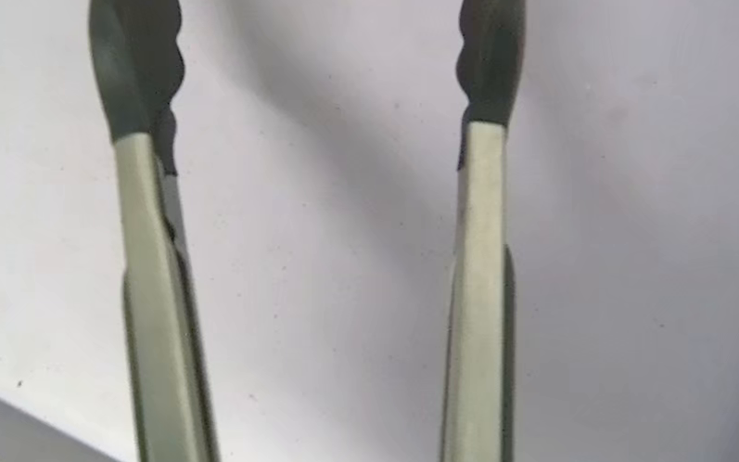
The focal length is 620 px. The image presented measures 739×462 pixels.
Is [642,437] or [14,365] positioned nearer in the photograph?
[14,365]

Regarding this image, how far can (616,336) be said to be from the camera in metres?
0.18

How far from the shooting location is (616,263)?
7.17 inches

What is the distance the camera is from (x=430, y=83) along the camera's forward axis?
0.589ft

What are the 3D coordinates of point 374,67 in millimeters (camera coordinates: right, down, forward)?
(1, -44, 178)

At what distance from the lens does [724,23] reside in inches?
7.67

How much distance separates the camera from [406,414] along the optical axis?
0.556ft

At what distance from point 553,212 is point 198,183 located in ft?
0.33

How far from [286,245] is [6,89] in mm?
86

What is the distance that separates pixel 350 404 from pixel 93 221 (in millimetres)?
83

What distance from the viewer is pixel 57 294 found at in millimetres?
159

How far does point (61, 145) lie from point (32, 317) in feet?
0.14

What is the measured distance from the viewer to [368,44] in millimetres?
178

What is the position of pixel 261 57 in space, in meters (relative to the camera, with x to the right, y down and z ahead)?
(-0.031, -0.046, 0.173)

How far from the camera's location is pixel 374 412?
0.17 metres

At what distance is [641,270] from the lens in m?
0.18

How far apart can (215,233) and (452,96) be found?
0.08 metres

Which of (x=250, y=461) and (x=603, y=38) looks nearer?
(x=250, y=461)

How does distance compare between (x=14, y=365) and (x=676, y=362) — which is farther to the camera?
(x=676, y=362)

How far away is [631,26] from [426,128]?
6.9 cm

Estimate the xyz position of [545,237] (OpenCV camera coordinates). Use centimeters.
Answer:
(4.9, 0.1, 18.0)
